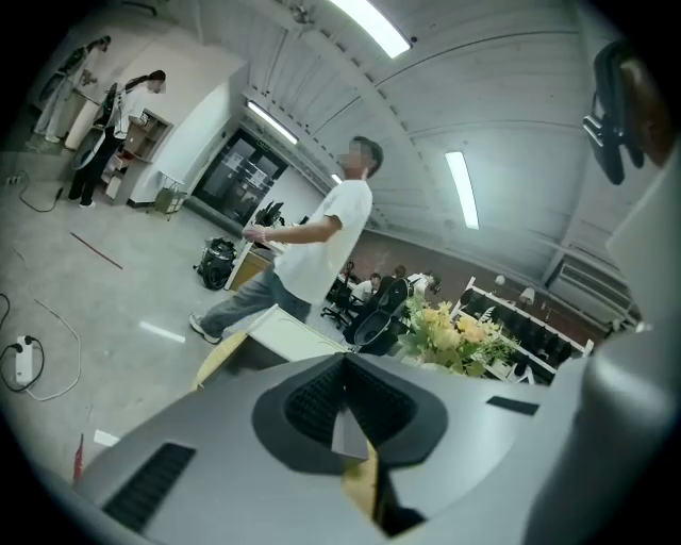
[request] Looking at this photo, what's the depth of point (333, 310)? Round it. Use a full sentence.
[reply] The camera is separated from point (333, 310) by 12 feet.
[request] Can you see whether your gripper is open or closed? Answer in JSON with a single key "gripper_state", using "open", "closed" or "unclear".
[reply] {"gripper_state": "unclear"}
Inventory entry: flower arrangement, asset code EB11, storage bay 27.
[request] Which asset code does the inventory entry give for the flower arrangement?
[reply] Asset code EB11
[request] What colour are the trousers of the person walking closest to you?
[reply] The trousers of the person walking closest to you are blue.
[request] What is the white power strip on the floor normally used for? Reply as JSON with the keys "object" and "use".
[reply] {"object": "power strip", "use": "supplying mains electricity to several plugged-in devices"}
